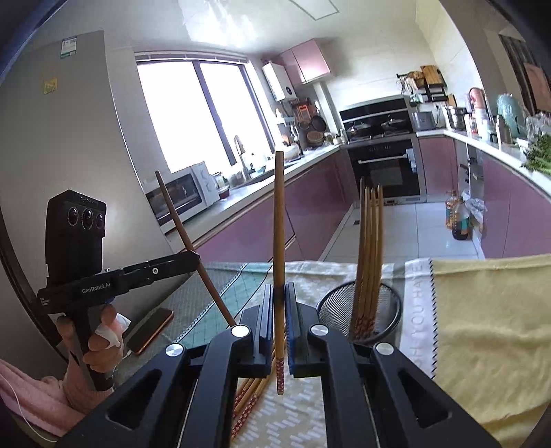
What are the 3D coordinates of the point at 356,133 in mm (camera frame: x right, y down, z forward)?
(914, -1210, 2094)

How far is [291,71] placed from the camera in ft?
6.93

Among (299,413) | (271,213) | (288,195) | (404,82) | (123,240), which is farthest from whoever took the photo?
(404,82)

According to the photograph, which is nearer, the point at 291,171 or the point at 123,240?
the point at 123,240

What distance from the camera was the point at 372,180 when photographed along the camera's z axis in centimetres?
216.1

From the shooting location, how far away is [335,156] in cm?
208.8

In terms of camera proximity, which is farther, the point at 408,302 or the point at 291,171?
the point at 291,171

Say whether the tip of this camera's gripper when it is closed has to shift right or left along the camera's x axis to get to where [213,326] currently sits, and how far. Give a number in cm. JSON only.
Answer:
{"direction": "left", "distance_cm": 12.5}

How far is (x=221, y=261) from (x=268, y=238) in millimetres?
336

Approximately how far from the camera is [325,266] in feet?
1.35

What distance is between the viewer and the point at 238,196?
1.09 metres

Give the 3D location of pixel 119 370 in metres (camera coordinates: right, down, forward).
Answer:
(-0.345, 0.290, 0.297)

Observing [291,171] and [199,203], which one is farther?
[291,171]

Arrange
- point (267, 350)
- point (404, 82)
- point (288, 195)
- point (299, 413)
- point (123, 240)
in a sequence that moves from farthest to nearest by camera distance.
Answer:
point (404, 82) → point (288, 195) → point (123, 240) → point (299, 413) → point (267, 350)

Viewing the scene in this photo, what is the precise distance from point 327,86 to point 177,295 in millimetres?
2946

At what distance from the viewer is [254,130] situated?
7.037 feet

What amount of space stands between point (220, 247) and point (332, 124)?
2.45 m

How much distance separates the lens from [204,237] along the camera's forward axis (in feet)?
2.68

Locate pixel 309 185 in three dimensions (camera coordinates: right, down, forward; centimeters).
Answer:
(25.2, -40.6, 156.4)

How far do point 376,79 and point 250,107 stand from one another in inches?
64.29

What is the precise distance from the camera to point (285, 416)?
182 mm

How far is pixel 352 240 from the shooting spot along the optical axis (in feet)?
6.12

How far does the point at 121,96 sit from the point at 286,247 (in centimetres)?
150.1

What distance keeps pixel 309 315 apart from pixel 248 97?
261.0cm

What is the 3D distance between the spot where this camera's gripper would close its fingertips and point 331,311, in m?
0.12

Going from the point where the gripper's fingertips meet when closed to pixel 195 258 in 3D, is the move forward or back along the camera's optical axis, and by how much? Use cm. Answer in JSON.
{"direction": "forward", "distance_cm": 4.0}

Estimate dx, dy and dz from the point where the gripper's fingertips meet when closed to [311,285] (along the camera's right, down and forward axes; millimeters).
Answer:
(65, 51, 260)
